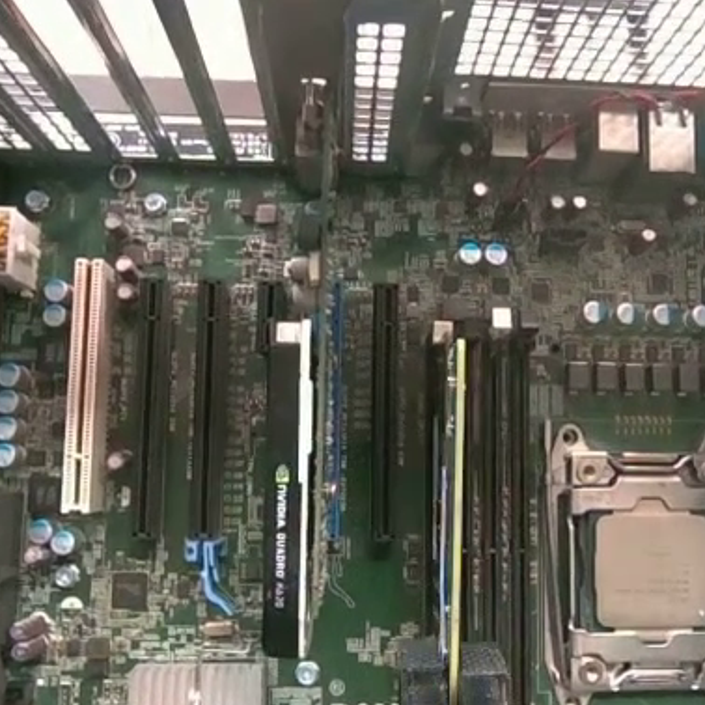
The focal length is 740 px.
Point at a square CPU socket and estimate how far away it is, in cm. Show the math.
Position in the image: (653, 552)
Endpoints: (656, 502), (656, 629)
Apparent size = 629 − 502 = 127 px
True size ≈ 4.4 cm
Depth = focal length × true size ÷ apparent size = 740 × 4.4 ÷ 127 = 25.6 cm
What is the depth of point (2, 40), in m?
0.188
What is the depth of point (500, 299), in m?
0.273
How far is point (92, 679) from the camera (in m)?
0.249
